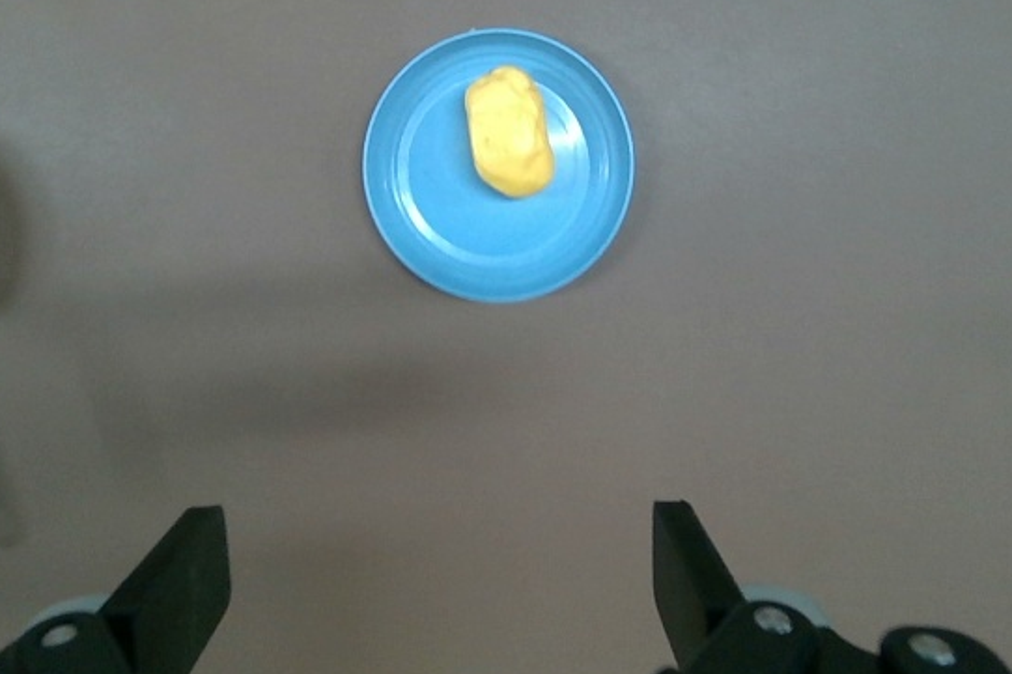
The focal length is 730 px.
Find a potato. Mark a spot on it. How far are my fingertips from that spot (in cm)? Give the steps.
Where the fingertips would meet: at (440, 514), depth ≈ 16.4 cm
Potato: at (506, 135), depth ≈ 50.6 cm
Forward = object depth - fingertip depth = 50.6 - 16.4 = 34.2 cm
Right of the fingertips ≈ 2.4 cm
Down from the fingertips ≈ -14.1 cm
Distance = sqrt(forward^2 + right^2 + down^2) = sqrt(34.2^2 + 2.4^2 + (-14.1)^2) = 37.1 cm
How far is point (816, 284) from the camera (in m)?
0.550
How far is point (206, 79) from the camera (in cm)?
55.6
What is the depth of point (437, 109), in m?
0.542
